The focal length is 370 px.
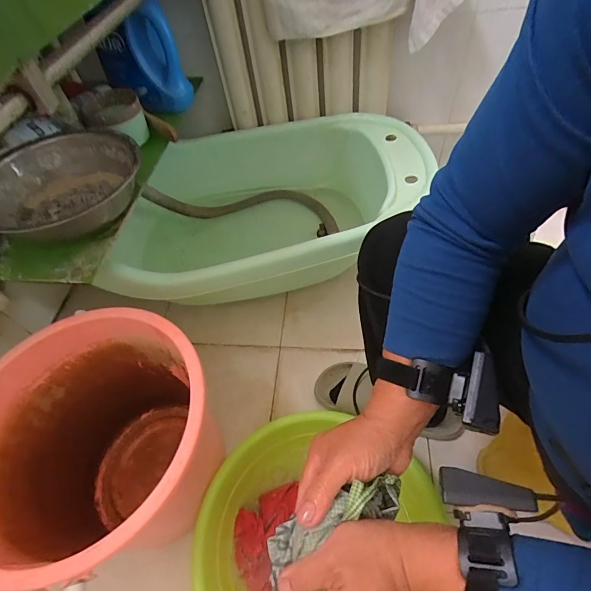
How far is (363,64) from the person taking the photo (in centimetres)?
83.3

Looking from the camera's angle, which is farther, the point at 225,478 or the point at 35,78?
the point at 225,478

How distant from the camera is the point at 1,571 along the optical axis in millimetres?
369

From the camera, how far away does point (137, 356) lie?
62.9 cm

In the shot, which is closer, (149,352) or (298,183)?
(149,352)

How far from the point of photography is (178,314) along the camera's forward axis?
85.7cm

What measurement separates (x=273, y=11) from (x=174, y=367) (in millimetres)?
746

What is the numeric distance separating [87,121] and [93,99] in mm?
87

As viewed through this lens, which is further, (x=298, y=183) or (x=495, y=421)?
(x=298, y=183)

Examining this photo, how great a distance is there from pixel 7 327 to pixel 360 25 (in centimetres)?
98.5

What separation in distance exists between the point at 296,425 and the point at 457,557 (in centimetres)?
37.1

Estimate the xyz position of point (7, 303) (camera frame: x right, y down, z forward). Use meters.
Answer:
(-0.606, 0.016, 0.768)

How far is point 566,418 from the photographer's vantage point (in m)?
0.301

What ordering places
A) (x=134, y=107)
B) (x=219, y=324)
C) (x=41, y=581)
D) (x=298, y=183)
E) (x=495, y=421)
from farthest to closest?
(x=298, y=183), (x=219, y=324), (x=134, y=107), (x=41, y=581), (x=495, y=421)

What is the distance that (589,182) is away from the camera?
22.9 cm

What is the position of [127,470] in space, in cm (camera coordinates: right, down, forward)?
(-31.7, 33.1, 69.2)

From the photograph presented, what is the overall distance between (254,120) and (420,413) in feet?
3.160

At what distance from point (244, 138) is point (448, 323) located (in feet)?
2.571

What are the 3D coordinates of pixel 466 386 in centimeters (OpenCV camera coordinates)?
(15.6, 8.3, 33.3)

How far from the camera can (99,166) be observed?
684mm

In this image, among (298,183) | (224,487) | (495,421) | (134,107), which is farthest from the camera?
(298,183)

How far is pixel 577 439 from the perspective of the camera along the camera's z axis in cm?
29.7

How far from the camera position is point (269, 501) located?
24.08 inches
